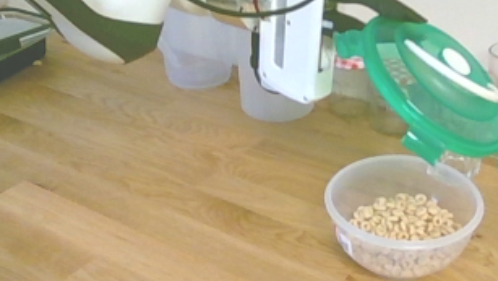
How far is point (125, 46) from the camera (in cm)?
58.2
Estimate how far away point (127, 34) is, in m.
0.578
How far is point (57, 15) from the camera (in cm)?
53.3
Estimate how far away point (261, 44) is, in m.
0.646
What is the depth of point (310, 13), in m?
0.599
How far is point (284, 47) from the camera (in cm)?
63.1
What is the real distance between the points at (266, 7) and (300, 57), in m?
0.060
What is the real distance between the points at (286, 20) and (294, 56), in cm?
3.5
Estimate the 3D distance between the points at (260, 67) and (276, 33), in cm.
4.3
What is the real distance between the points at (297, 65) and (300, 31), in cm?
3.5
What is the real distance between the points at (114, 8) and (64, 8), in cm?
5.6
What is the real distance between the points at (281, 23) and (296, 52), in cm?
3.3
